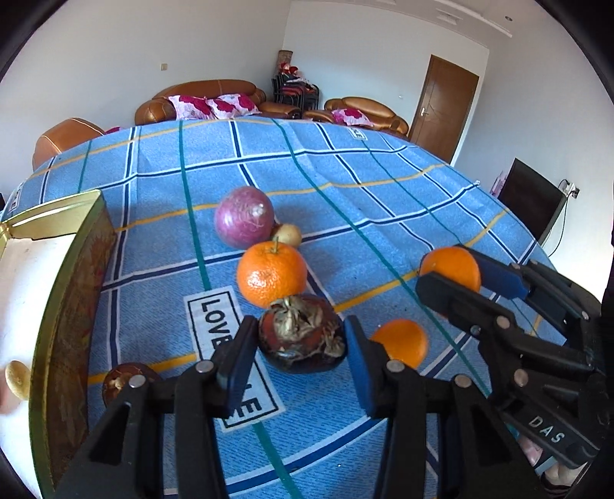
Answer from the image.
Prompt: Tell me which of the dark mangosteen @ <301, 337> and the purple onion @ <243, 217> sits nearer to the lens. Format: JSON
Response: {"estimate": "dark mangosteen"}

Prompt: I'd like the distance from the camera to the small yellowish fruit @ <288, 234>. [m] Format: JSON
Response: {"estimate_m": 0.189}

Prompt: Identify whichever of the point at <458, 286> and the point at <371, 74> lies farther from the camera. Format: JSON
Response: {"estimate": "point at <371, 74>"}

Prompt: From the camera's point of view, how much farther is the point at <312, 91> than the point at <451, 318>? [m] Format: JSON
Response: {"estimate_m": 3.032}

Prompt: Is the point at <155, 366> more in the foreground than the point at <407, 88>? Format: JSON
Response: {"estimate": true}

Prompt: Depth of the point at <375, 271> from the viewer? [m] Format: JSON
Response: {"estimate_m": 0.200}

